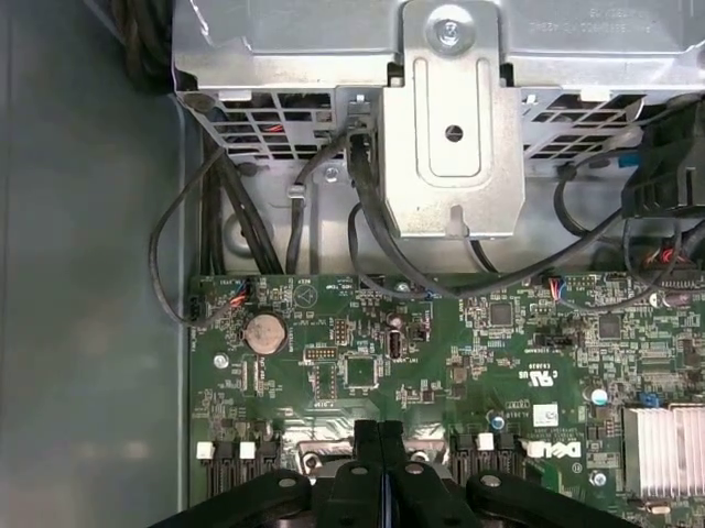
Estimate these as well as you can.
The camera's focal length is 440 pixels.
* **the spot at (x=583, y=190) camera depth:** 0.248 meters
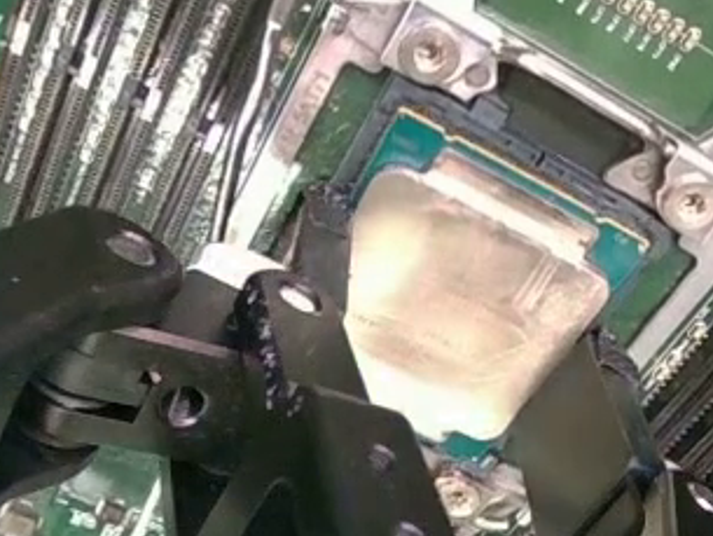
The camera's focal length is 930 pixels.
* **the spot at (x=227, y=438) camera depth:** 0.105 meters
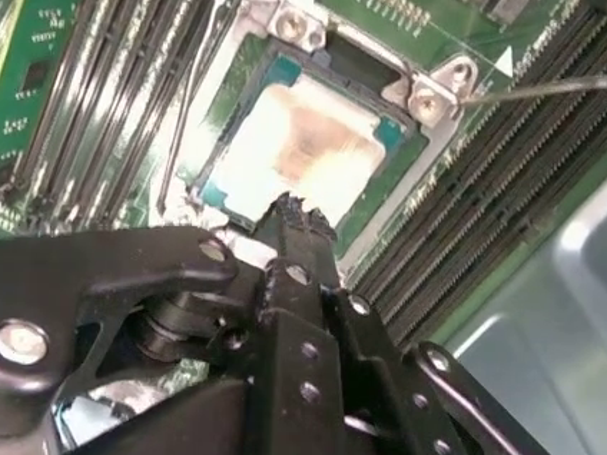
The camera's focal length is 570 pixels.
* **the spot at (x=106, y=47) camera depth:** 0.165 meters
